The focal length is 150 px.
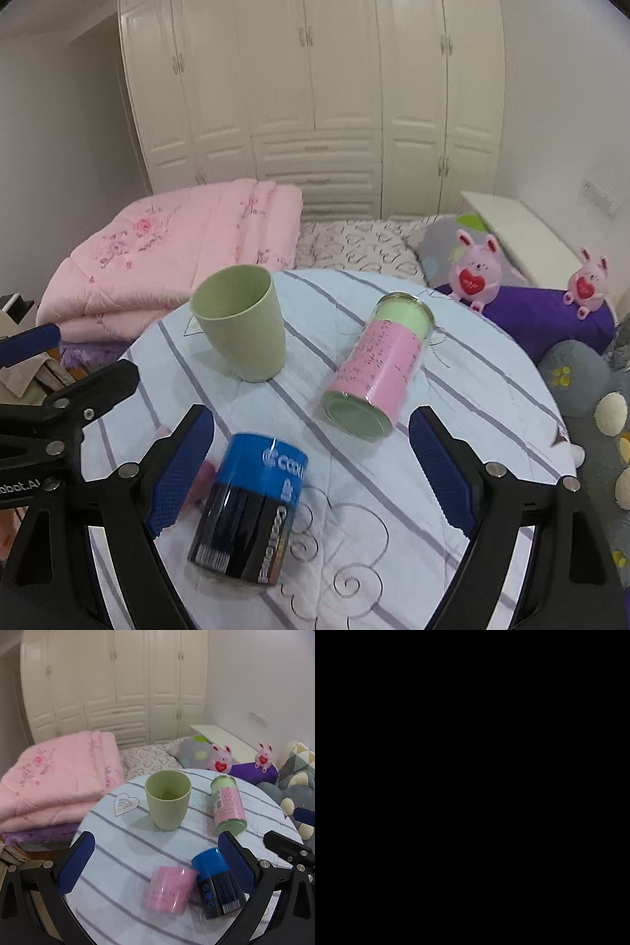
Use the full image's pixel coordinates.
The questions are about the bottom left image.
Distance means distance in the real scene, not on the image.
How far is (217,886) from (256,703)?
1467mm

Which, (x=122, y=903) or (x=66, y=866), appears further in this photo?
(x=122, y=903)

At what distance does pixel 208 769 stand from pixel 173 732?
142.4 centimetres

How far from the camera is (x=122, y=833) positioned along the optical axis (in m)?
0.281

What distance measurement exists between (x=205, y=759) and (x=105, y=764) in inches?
28.09

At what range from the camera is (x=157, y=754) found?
138.2cm

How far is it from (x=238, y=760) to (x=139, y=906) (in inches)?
43.34

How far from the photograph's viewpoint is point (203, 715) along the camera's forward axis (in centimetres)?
189.4

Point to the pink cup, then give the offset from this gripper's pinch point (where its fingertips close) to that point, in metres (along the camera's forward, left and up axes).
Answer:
(171, 891), offset (0.024, -0.019, -0.095)

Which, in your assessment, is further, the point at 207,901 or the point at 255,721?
the point at 255,721

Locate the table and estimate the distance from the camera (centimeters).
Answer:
[115, 828], 28.8 centimeters

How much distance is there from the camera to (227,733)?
1.448 metres

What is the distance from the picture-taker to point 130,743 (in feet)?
6.143

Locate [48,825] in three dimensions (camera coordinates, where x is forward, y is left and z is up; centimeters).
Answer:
(63.6, 59.1, -20.6)

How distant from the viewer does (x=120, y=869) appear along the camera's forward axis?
223mm

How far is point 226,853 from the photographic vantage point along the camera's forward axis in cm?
9.1

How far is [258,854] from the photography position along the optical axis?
23.2 cm

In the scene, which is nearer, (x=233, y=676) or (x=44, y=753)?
(x=44, y=753)

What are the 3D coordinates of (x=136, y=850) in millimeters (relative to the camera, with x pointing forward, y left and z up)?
(253, 38, -115)
